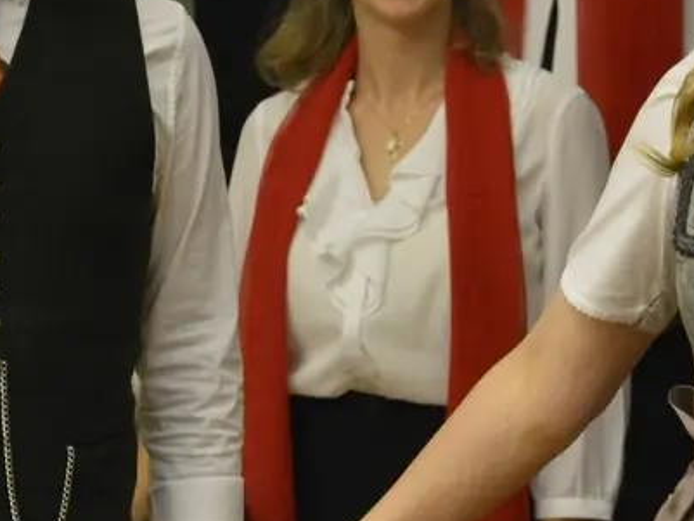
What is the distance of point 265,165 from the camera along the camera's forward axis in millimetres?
6949

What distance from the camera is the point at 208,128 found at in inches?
210

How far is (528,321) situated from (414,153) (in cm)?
26

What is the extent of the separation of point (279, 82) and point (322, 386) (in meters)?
0.63

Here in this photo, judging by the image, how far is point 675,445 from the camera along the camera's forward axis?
23.9 feet

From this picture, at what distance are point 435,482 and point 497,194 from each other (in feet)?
6.06

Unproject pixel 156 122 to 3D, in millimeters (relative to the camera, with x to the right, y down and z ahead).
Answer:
(-155, -113, 5245)

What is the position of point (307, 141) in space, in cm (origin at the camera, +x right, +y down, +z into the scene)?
(-4, -13, 690)

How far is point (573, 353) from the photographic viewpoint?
4.82m

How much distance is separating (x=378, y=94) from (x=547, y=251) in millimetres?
371

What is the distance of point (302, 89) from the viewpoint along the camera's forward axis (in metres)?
7.06

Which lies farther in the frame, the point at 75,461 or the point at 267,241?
the point at 267,241

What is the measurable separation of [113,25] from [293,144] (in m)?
1.69

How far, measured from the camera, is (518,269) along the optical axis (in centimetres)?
664

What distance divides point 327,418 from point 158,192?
4.57 ft

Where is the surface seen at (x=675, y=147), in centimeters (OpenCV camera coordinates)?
(24, -8, 475)

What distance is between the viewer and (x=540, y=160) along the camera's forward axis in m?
6.73

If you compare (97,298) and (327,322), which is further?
(327,322)

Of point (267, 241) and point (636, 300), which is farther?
point (267, 241)

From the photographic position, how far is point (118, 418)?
5.20 m

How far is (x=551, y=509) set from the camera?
256 inches
